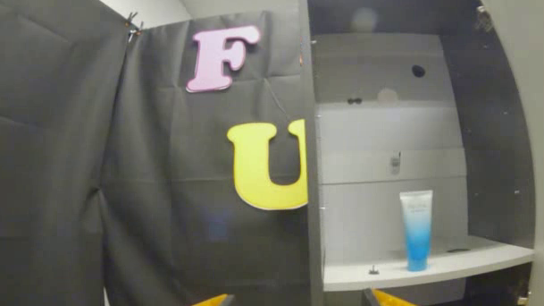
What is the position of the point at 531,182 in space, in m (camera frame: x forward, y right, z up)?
(0.335, 0.441, -0.053)

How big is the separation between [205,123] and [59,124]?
0.57 m

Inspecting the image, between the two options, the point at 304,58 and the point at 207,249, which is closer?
the point at 304,58

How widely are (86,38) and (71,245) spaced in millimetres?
940

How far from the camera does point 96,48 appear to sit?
1016 millimetres

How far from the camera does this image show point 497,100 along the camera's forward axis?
0.45 m

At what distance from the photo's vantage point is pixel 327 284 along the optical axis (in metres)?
0.37

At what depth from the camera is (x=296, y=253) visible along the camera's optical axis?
0.88 metres

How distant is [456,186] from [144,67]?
1307mm

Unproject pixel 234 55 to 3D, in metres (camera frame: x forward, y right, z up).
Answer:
(1.133, -0.164, 0.462)

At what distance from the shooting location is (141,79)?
3.719ft

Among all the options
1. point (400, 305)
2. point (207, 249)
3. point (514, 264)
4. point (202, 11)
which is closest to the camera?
point (400, 305)

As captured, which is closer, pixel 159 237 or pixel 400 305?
pixel 400 305

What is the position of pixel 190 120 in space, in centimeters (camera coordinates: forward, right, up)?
(107.4, -31.8, 14.4)

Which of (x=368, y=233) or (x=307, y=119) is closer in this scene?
(x=307, y=119)

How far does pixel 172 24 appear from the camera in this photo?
1.23 meters

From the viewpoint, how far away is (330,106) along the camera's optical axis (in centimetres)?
74.7

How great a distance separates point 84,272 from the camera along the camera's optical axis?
776 mm

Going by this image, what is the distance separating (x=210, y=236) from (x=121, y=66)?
3.126ft

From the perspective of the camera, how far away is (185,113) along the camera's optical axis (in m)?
1.09

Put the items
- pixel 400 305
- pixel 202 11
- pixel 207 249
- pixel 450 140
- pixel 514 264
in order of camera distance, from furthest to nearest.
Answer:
pixel 202 11, pixel 207 249, pixel 450 140, pixel 514 264, pixel 400 305

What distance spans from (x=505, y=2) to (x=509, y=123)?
0.28 metres

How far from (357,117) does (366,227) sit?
0.33 metres
